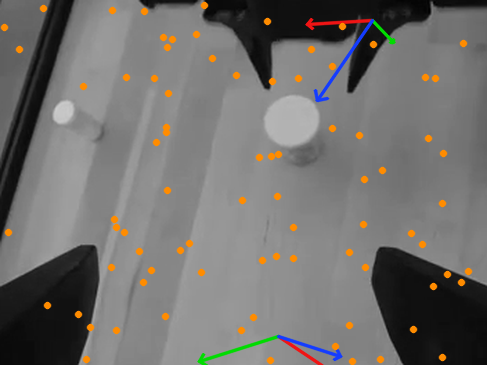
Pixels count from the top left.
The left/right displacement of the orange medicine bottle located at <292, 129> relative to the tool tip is 7.1cm to the right.
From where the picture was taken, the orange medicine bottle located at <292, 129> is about 37.0cm away.
